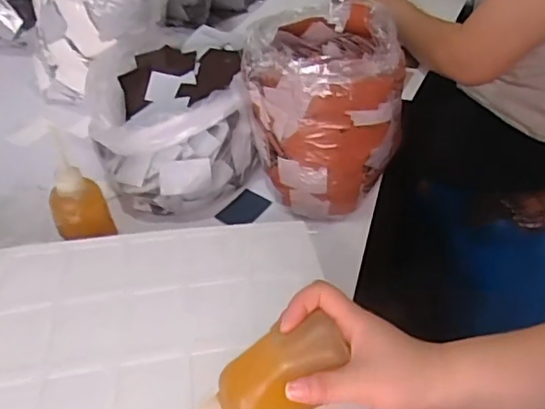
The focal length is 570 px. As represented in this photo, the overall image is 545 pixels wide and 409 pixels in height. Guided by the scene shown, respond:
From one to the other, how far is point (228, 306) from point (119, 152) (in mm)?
302

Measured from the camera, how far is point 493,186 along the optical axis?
40.74 inches

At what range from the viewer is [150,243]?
64.2 centimetres

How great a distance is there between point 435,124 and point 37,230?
2.095ft

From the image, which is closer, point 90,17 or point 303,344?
point 303,344

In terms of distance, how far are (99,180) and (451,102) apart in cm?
57.6

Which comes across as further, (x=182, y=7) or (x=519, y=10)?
(x=182, y=7)

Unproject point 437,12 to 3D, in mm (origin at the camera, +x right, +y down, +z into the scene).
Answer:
(356, -415, 1172)

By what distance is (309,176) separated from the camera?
0.714 meters

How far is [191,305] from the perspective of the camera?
565 mm

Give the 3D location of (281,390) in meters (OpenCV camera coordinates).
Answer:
(0.008, 0.131, 0.417)

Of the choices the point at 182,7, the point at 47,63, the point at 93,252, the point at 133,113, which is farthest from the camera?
the point at 182,7

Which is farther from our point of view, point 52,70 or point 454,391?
point 52,70

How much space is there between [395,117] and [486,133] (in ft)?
1.160

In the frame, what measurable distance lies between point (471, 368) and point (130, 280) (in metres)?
0.338

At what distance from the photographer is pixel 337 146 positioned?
68.9 cm

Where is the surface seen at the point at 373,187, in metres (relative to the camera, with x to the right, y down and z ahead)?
(0.137, -0.025, 0.752)

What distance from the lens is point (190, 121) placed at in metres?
0.729

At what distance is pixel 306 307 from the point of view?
0.433 m

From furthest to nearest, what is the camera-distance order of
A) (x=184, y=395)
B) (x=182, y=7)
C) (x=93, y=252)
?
(x=182, y=7)
(x=93, y=252)
(x=184, y=395)

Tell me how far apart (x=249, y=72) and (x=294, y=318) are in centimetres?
35.4

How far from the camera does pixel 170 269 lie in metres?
0.602

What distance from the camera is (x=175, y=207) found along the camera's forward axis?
0.758 meters
